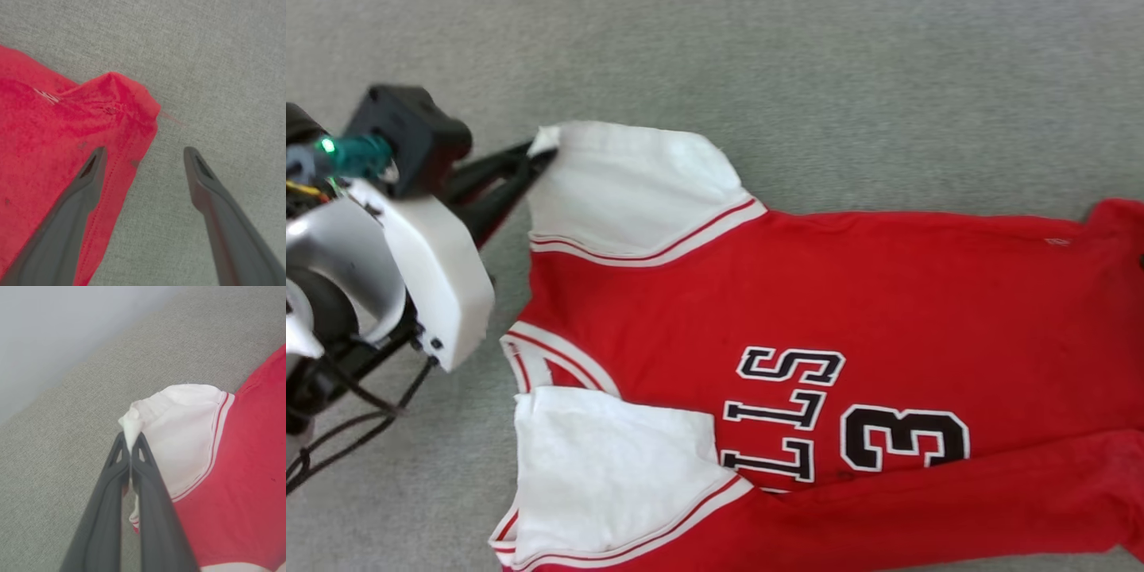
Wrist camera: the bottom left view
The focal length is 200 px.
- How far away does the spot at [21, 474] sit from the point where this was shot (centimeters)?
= 24.3
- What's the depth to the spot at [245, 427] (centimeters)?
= 22.8
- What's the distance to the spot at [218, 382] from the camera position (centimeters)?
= 26.3
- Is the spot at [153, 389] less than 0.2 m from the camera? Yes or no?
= No
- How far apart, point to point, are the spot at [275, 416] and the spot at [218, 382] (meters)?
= 0.080
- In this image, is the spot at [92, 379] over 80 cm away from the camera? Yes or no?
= No
